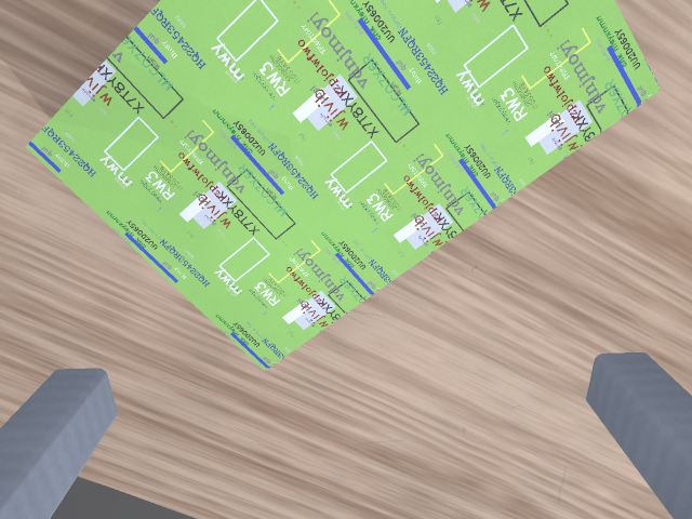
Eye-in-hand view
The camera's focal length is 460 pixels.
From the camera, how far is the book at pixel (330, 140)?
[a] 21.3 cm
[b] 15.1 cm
b
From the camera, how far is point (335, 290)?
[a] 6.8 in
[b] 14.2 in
a
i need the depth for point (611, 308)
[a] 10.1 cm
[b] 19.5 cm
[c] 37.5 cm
b
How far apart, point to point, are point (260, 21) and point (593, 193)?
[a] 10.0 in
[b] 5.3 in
b
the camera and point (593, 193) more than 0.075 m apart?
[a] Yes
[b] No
a
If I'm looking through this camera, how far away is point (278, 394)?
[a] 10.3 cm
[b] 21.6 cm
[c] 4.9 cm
b
